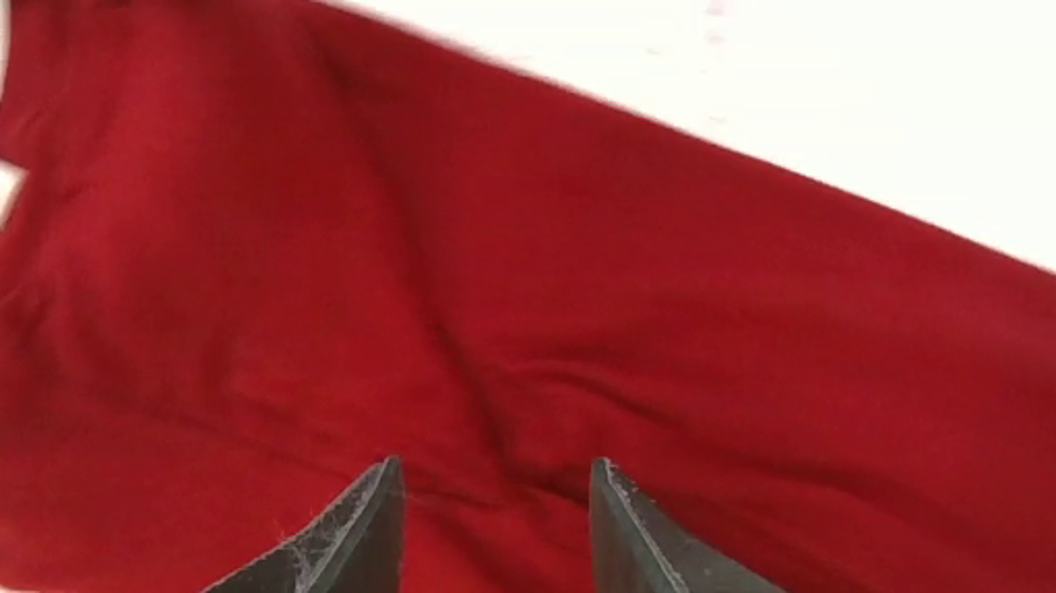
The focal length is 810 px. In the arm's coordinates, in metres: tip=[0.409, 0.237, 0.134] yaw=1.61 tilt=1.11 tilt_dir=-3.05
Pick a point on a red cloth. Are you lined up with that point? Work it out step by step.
Red cloth: at (308, 244)
Where the gripper would land if lowered straight down: (533, 525)
Error right in the image: about -0.078 m
Error up in the image: about 0.097 m
Image right, in the arm's axes = (cos(yaw), sin(yaw)) = (cos(1.61), sin(1.61)) = (-0.039, 0.999)
Image up, in the arm's axes = (-sin(yaw), cos(yaw)) = (-0.999, -0.039)
Move = error right * image right + error up * image up = -0.078 * (-0.039, 0.999) + 0.097 * (-0.999, -0.039) = (-0.094, -0.082) m
New position = tip + move = (0.409, 0.237) + (-0.094, -0.082) = (0.315, 0.155) m
Distance to move = sqrt((-0.094)^2 + (-0.082)^2) = 0.125 m
Lined up (within 0.02 m)? 0.125 >= 0.02, so no
